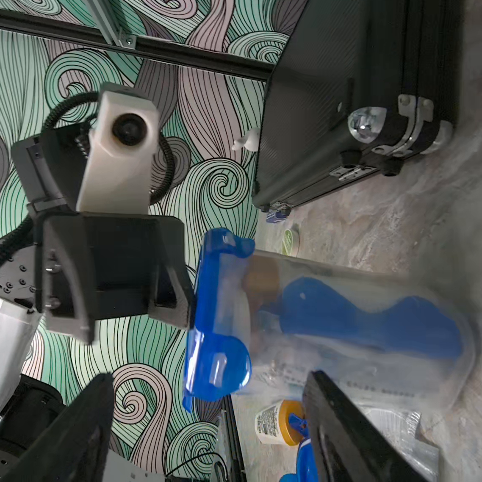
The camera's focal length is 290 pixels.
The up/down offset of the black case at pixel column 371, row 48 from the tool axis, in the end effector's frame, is 10.1 cm up.
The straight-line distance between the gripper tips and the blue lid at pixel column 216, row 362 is 3.3 cm.
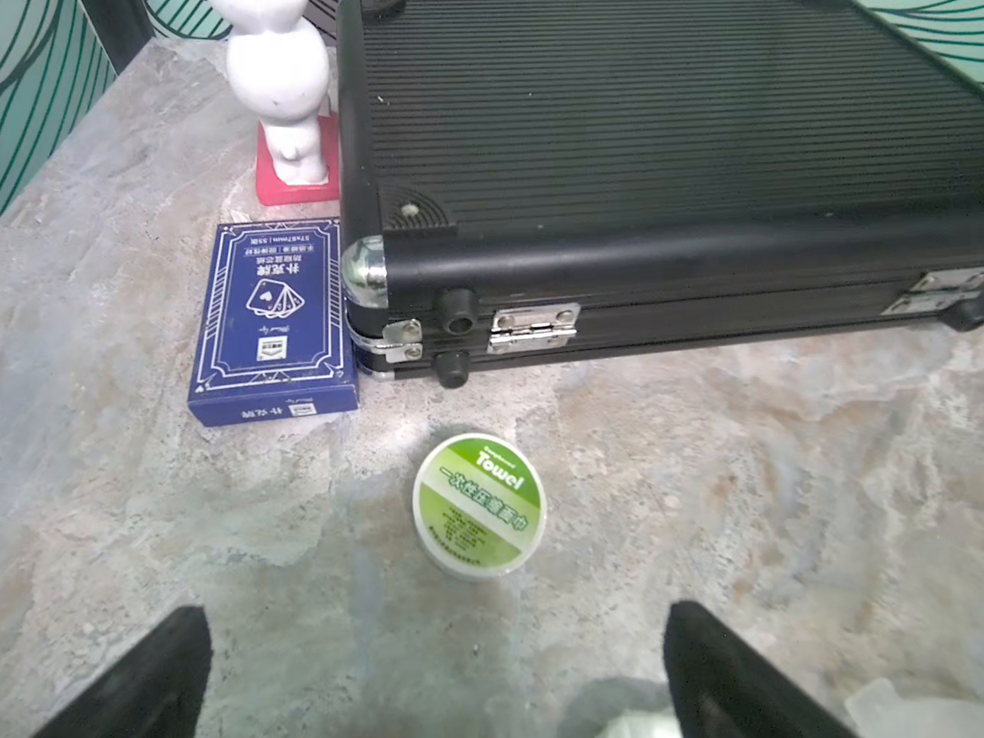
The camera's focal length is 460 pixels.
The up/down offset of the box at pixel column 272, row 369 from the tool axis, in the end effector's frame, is 0.5 cm up.
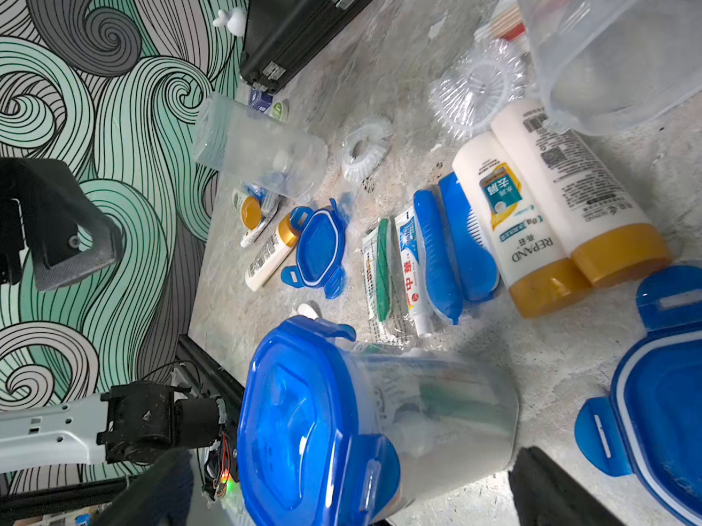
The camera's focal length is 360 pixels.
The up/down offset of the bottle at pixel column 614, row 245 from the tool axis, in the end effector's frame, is 1.6 cm up.
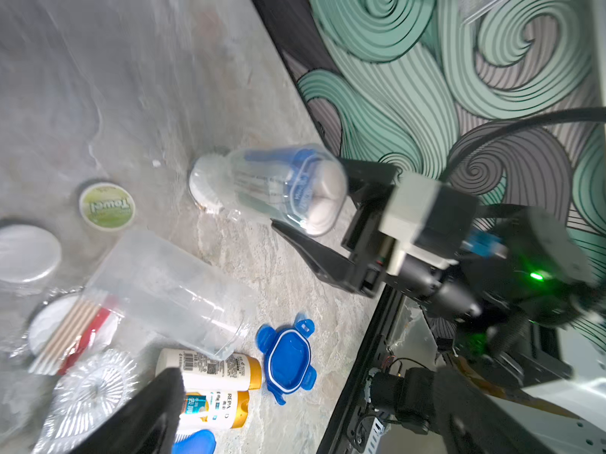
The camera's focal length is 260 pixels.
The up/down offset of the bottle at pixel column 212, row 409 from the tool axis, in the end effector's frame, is 20.5 cm down.
